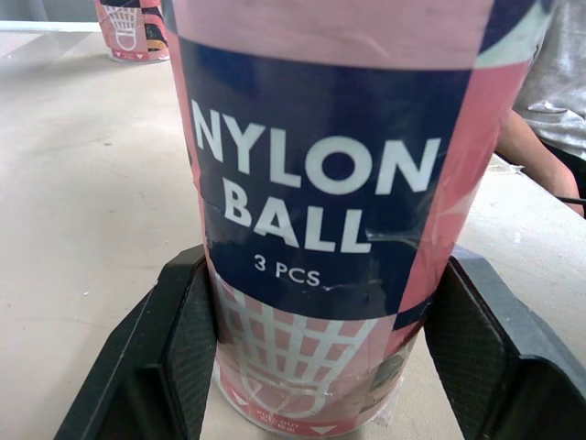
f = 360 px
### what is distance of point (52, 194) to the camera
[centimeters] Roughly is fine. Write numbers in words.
eighteen centimetres

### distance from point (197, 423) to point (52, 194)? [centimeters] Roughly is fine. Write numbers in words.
sixteen centimetres

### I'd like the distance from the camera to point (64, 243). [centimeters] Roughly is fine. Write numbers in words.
fifteen centimetres

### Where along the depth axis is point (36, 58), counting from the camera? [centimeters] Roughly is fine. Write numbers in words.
thirty-eight centimetres

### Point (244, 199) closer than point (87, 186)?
yes

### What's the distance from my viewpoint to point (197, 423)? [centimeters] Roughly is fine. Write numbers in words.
seven centimetres

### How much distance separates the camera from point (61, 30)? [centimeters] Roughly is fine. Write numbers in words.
forty-nine centimetres

